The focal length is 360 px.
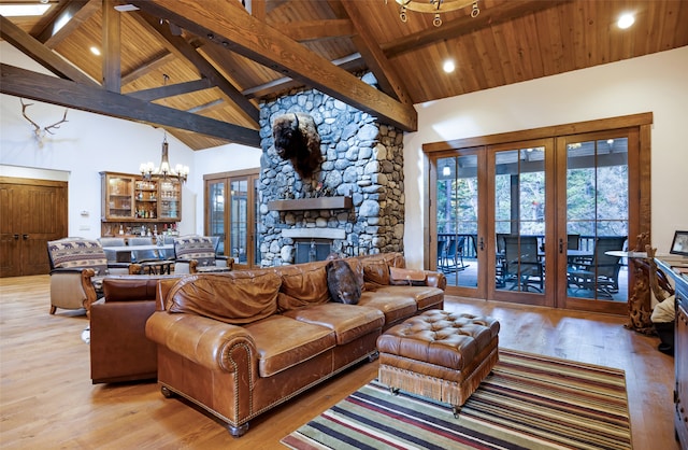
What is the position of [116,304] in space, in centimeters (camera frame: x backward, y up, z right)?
(-278, -61, -174)

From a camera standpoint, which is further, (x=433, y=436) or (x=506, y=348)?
(x=506, y=348)

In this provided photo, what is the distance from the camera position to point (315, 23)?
4.24m

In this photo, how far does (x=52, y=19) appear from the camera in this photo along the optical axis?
676 cm

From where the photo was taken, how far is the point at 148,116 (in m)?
5.59

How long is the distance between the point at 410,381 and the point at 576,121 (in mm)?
4440

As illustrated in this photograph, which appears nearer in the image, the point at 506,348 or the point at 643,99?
the point at 506,348

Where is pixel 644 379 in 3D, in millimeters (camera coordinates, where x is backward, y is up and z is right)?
(-2867, -1218, 2372)

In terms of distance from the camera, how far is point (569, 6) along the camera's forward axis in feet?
13.8

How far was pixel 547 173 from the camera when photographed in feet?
17.1

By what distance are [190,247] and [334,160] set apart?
2908 mm

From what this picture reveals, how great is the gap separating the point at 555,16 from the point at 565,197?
7.55 feet

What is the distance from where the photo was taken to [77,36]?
7.14 meters

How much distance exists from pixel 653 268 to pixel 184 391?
4519 millimetres

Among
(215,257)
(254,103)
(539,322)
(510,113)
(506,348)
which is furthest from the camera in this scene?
(254,103)

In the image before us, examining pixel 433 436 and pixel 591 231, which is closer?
pixel 433 436

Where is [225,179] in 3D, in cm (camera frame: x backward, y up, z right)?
(-984, 124, -322)

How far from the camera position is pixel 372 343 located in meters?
3.21

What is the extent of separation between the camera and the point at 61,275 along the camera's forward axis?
4.85m

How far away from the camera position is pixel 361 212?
5.85 m

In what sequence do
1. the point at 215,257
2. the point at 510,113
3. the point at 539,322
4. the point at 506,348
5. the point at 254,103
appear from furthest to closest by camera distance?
1. the point at 254,103
2. the point at 215,257
3. the point at 510,113
4. the point at 539,322
5. the point at 506,348

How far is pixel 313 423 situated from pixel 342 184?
14.2ft

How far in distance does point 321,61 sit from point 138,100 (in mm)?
3090
